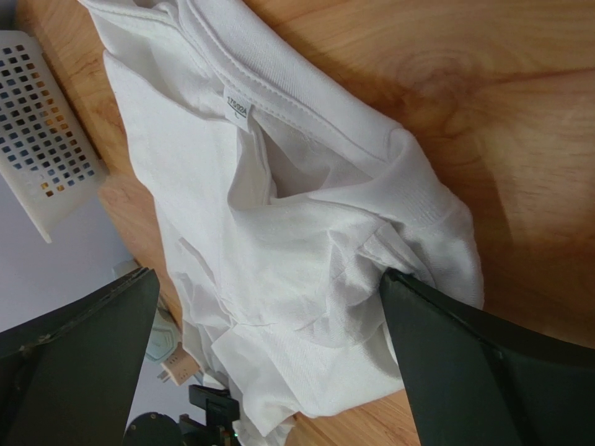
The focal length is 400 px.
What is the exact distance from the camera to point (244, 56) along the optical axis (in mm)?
135

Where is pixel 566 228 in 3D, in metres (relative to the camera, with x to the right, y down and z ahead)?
(0.061, 0.001, 0.095)

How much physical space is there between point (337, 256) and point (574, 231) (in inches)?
2.68

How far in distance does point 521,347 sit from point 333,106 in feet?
0.258

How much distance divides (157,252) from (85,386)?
0.475m

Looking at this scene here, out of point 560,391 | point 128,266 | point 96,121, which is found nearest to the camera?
point 560,391

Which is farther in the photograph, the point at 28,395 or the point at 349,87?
the point at 349,87

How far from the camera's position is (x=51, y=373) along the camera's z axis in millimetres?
73

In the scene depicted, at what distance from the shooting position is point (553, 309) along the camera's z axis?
0.109 m

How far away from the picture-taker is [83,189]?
18.83 inches

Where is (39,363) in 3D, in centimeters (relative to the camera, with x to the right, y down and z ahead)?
(-4.7, 2.6, 7.0)

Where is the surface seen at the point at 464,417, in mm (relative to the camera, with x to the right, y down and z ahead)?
(35, 41, 86)

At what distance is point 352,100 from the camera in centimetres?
11.4

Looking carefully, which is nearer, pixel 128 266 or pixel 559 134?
pixel 559 134

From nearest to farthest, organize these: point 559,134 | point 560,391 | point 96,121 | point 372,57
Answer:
point 560,391 → point 559,134 → point 372,57 → point 96,121

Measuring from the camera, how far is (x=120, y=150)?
15.38 inches

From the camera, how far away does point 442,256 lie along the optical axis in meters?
0.118

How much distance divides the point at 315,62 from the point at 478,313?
0.284 feet

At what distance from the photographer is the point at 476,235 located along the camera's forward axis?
11.5 centimetres

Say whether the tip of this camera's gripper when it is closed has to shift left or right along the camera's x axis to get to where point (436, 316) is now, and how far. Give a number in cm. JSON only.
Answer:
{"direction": "right", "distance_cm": 4.4}

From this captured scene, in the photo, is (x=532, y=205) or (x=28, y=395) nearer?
(x=28, y=395)

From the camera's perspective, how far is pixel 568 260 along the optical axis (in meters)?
0.099

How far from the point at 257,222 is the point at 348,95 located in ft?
0.186

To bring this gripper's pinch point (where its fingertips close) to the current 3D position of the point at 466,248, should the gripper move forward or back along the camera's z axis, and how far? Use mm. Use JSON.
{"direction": "back", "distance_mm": 36}

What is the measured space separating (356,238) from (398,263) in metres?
0.015

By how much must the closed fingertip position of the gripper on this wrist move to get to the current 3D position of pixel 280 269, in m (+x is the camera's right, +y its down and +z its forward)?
(0.004, 0.002, 0.013)

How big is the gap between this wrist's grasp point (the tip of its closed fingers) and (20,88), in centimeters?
42.8
